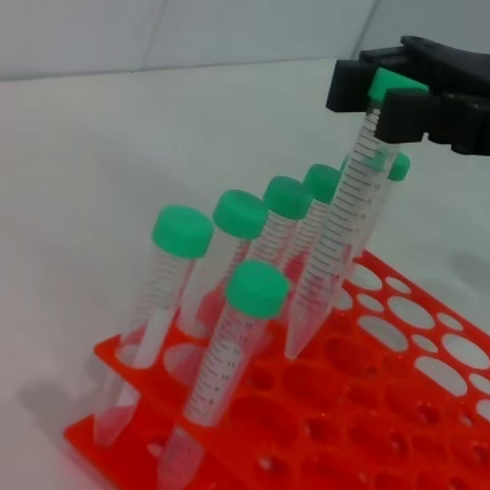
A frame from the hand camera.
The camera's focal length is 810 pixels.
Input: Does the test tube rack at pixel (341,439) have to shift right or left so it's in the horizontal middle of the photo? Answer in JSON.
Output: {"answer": "left"}
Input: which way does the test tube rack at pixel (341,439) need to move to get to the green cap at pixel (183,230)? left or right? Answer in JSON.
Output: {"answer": "left"}
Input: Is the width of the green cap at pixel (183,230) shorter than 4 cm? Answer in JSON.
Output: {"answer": true}
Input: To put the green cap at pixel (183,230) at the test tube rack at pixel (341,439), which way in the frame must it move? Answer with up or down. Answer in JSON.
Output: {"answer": "down"}
